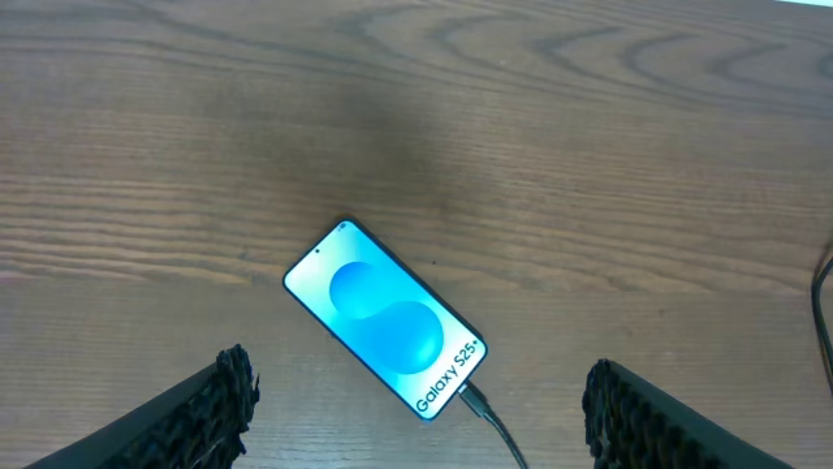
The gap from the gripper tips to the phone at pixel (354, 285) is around 24.0 cm.
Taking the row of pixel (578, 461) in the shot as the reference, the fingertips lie above it.
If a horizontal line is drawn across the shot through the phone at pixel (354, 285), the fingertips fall below it.
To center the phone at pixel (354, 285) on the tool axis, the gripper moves 5.0 cm left and 10.9 cm down.
